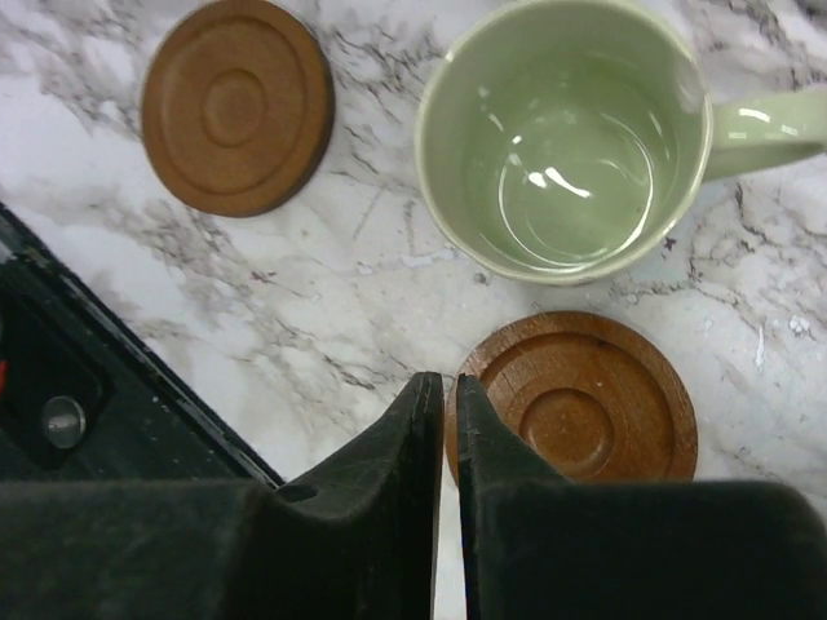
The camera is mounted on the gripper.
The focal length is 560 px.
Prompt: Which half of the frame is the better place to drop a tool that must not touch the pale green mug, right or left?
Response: left

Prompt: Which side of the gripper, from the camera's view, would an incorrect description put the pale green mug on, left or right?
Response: left

